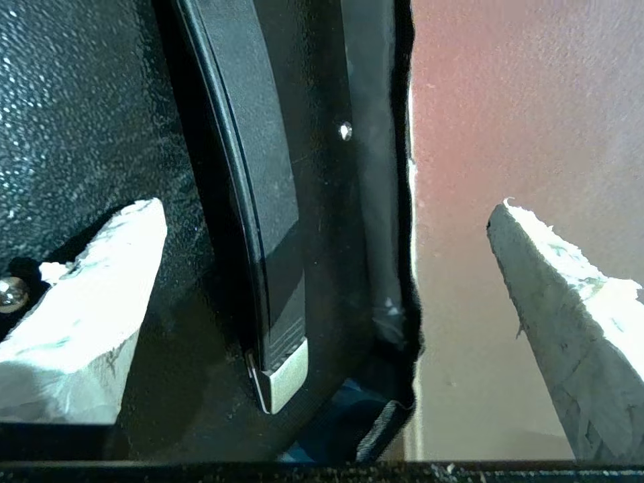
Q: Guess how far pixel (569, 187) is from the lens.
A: 38.2 cm
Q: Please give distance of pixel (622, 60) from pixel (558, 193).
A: 11.0 cm
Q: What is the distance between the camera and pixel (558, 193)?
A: 39.0 cm
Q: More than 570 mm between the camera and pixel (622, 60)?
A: No
